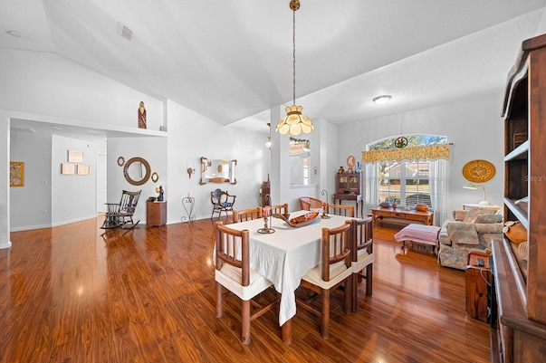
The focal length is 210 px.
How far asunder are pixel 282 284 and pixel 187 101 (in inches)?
206

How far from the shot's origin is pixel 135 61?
12.8 ft

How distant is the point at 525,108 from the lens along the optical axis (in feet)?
4.23

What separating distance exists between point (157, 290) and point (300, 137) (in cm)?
542

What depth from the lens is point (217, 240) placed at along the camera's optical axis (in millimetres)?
1849

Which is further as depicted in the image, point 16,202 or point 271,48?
point 16,202

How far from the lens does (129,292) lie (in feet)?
7.54

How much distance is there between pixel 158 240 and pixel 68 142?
4005 mm

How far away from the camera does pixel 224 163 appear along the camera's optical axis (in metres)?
6.61

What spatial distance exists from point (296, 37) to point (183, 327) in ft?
10.8

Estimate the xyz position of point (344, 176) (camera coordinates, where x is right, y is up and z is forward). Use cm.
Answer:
(206, 14, 627)

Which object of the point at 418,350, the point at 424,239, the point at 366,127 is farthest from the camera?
the point at 366,127

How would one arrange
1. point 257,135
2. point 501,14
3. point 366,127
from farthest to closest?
point 257,135, point 366,127, point 501,14

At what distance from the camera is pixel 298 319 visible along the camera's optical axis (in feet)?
6.38

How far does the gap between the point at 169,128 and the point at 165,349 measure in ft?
16.3

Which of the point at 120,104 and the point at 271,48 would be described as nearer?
the point at 271,48

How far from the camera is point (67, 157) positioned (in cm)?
543

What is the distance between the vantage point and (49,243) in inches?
151

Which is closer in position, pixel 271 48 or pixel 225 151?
pixel 271 48

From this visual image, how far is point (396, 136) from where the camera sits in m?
5.65

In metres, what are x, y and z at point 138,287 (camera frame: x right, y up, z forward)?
(-1.53, -1.20, 2.41)

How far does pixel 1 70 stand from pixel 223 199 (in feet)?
16.9

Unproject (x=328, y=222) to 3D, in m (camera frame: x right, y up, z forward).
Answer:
(0.62, -0.46, 2.45)
